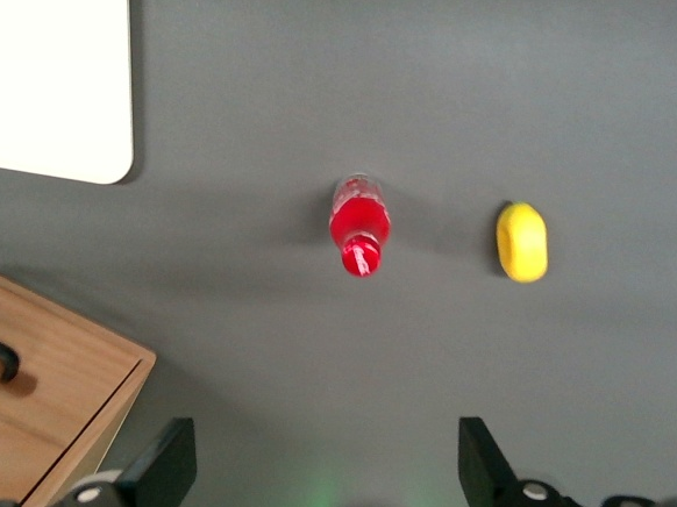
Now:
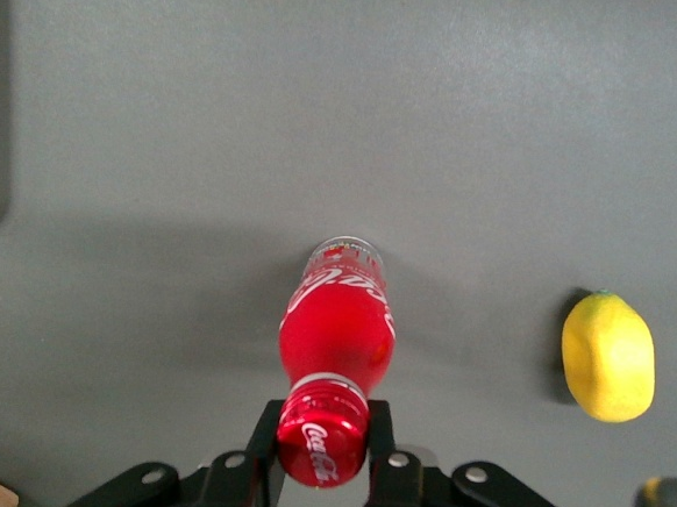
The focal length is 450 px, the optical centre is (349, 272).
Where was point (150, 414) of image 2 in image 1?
[237, 296]
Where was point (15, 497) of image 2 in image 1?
[154, 354]
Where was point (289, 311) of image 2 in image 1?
[335, 212]
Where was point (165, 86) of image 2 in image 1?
[241, 84]
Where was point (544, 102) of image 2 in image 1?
[479, 83]
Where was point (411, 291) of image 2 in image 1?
[400, 207]
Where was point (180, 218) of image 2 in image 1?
[253, 167]
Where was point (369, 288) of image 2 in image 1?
[375, 199]
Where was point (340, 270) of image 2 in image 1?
[358, 191]
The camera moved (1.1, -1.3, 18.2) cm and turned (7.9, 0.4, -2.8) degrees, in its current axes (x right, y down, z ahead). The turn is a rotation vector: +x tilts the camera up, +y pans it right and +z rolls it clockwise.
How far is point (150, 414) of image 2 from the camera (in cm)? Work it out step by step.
Match in image 1: (237, 296)
Lens distortion: small
Corrected for the turn = (237, 296) rotated by (-7.9, -0.4, 2.8) degrees = (229, 353)
Parallax in x = 229 - 150 = 79 px
Pixels from centre = 229 - 349 = -120 px
Depth = (focal length * move right - pixels from centre * move ahead) / parallax = (450 * 1.1 - (-120) * 18.2) / 79 = (495 - (-2184)) / 79 = 2679 / 79 = 33.9 cm
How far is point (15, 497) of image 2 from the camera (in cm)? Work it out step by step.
Match in image 1: (154, 354)
Lens distortion: small
Corrected for the turn = (154, 354) rotated by (-7.9, -0.4, 2.8) degrees = (138, 410)
Parallax in x = 138 - 15 = 123 px
Pixels from centre = 138 - 349 = -211 px
Depth = (focal length * move right - pixels from centre * move ahead) / parallax = (450 * 1.1 - (-211) * 18.2) / 123 = (495 - (-3840.2)) / 123 = 4335.2 / 123 = 35.2 cm
